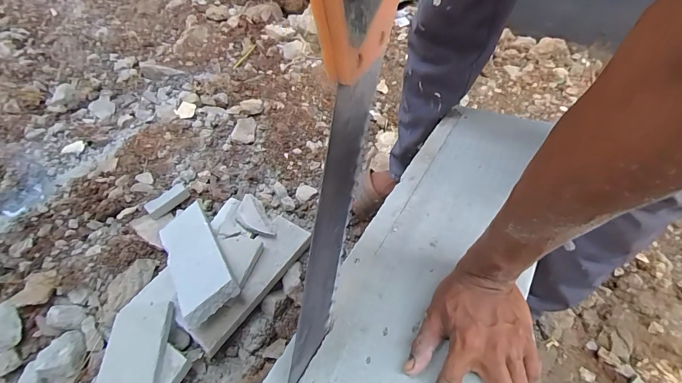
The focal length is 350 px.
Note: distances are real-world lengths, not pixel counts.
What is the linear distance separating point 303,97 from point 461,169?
0.683m

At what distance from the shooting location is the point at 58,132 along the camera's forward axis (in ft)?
3.242

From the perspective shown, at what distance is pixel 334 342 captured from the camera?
36.8 cm

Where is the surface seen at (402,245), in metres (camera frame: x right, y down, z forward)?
(0.078, 0.068, 0.442)

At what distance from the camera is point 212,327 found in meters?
0.624

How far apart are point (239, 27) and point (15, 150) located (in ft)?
2.531

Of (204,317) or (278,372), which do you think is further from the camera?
(204,317)

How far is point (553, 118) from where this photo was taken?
94.6 cm

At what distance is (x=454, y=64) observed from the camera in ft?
1.789

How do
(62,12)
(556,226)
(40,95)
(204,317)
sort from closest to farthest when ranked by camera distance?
(556,226)
(204,317)
(40,95)
(62,12)

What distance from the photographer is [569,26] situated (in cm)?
110.3

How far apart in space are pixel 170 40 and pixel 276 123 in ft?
1.996

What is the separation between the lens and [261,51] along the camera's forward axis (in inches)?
48.16

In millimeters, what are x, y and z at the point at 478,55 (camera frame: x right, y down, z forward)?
(208, -206, 529)

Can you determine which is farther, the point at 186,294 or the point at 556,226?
the point at 186,294

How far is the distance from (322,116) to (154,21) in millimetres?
827

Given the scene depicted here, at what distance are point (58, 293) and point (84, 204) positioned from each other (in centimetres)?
23.3

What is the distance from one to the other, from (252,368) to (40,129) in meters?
0.937

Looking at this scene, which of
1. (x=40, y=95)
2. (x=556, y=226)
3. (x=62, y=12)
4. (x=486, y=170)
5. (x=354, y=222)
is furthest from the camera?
(x=62, y=12)

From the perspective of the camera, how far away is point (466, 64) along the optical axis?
21.49 inches

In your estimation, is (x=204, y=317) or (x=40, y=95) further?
(x=40, y=95)

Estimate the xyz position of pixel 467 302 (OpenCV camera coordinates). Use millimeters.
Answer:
(123, 108, 340)

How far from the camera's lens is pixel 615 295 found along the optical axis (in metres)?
0.679
